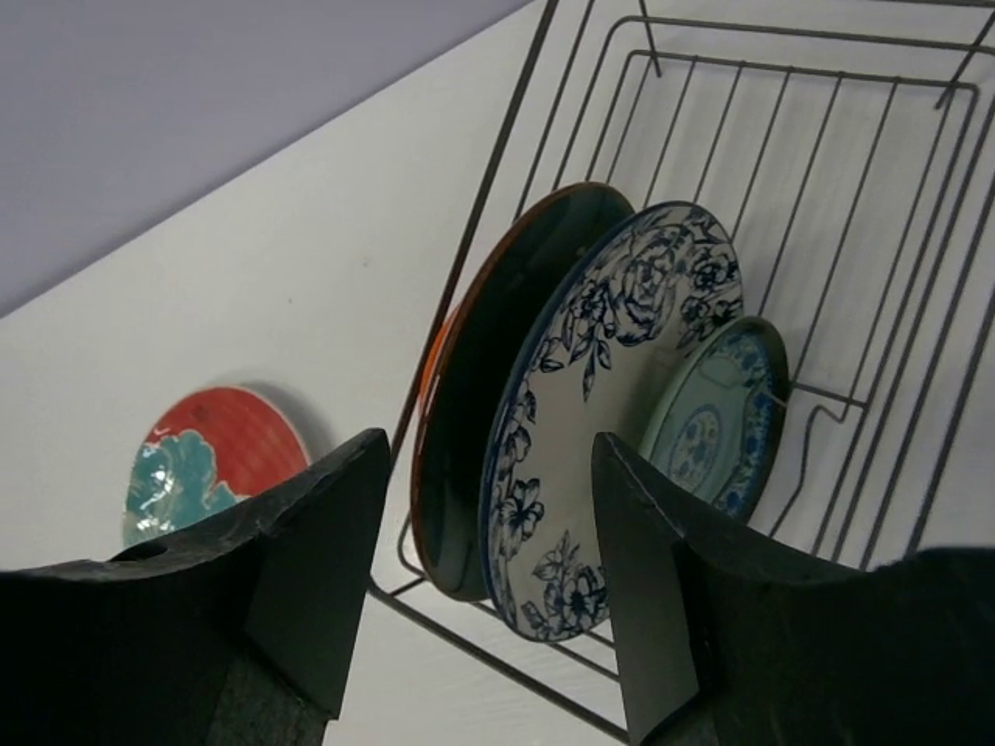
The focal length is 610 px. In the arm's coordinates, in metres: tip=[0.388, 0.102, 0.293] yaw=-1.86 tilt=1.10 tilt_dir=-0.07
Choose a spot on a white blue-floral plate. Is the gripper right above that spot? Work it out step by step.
White blue-floral plate: at (607, 404)
Going straight down, the gripper lands at: (674, 468)
Error right in the image: about -0.009 m
Error up in the image: about 0.027 m
Image right, in the arm's axes = (cos(yaw), sin(yaw)) = (cos(-1.86), sin(-1.86)) = (-0.285, -0.958)
Image up, in the arm's axes = (-sin(yaw), cos(yaw)) = (0.958, -0.285)
Move = error right * image right + error up * image up = -0.009 * (-0.285, -0.958) + 0.027 * (0.958, -0.285) = (0.028, 0.001) m
Target = tip + move = (0.388, 0.102) + (0.028, 0.001) = (0.416, 0.103) m
Distance to move = sqrt(0.028^2 + 0.001^2) = 0.028 m
Lined up (within 0.02 m)? 0.028 >= 0.02, so no
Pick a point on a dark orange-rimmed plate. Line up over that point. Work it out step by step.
Dark orange-rimmed plate: at (484, 421)
Going straight down, the gripper lands at: (674, 468)
Error right in the image: about -0.041 m
Error up in the image: about 0.015 m
Image right, in the arm's axes = (cos(yaw), sin(yaw)) = (cos(-1.86), sin(-1.86)) = (-0.285, -0.958)
Image up, in the arm's axes = (-sin(yaw), cos(yaw)) = (0.958, -0.285)
Move = error right * image right + error up * image up = -0.041 * (-0.285, -0.958) + 0.015 * (0.958, -0.285) = (0.026, 0.035) m
Target = tip + move = (0.388, 0.102) + (0.026, 0.035) = (0.414, 0.137) m
Distance to move = sqrt(0.026^2 + 0.035^2) = 0.044 m
Already lined up (within 0.02 m)? 0.044 >= 0.02, so no
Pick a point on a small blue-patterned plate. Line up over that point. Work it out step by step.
Small blue-patterned plate: at (723, 421)
Going straight down, the gripper lands at: (674, 468)
Error right in the image: about 0.036 m
Error up in the image: about 0.023 m
Image right, in the arm's axes = (cos(yaw), sin(yaw)) = (cos(-1.86), sin(-1.86)) = (-0.285, -0.958)
Image up, in the arm's axes = (-sin(yaw), cos(yaw)) = (0.958, -0.285)
Move = error right * image right + error up * image up = 0.036 * (-0.285, -0.958) + 0.023 * (0.958, -0.285) = (0.012, -0.041) m
Target = tip + move = (0.388, 0.102) + (0.012, -0.041) = (0.400, 0.061) m
Distance to move = sqrt(0.012^2 + (-0.041)^2) = 0.043 m
Already lined up (within 0.02 m)? 0.043 >= 0.02, so no
